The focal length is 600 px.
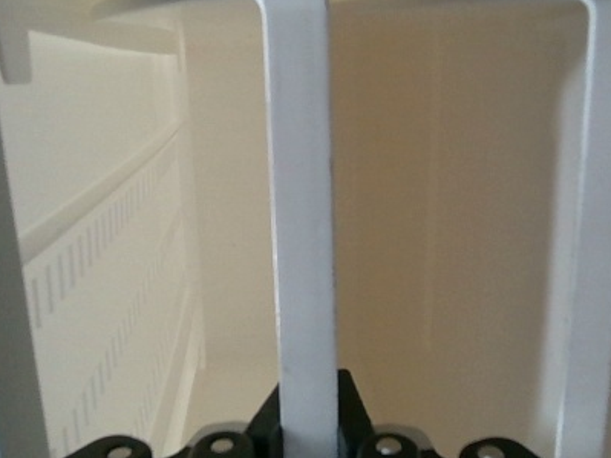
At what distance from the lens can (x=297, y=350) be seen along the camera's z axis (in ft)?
0.395

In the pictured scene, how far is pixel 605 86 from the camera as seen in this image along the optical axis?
116mm

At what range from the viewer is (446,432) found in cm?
21.4

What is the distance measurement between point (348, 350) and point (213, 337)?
26.6 cm

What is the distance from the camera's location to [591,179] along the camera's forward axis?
0.122 metres

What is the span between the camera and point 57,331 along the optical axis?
16.7 centimetres

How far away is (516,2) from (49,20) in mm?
116

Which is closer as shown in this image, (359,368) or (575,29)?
(575,29)

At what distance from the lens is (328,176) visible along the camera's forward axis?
4.38 inches

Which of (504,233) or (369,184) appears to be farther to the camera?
(369,184)

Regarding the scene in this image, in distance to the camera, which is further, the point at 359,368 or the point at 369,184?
the point at 359,368

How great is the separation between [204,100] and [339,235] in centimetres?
25.3

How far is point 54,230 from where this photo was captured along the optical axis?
6.64 inches

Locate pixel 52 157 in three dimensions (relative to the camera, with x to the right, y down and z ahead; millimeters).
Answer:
(-70, -20, 171)

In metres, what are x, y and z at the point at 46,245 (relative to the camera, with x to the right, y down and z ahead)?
(-0.068, 0.004, 0.162)

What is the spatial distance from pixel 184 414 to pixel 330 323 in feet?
1.056

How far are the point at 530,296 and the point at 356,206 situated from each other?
103 millimetres

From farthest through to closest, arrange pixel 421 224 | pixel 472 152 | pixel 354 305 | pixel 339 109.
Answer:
1. pixel 354 305
2. pixel 339 109
3. pixel 421 224
4. pixel 472 152

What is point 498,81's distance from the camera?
150 mm

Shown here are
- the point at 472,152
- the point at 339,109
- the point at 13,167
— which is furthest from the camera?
the point at 339,109

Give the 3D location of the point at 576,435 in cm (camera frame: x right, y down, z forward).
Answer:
(6.5, 5.0, 13.9)

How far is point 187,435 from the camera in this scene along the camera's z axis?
1.296 feet
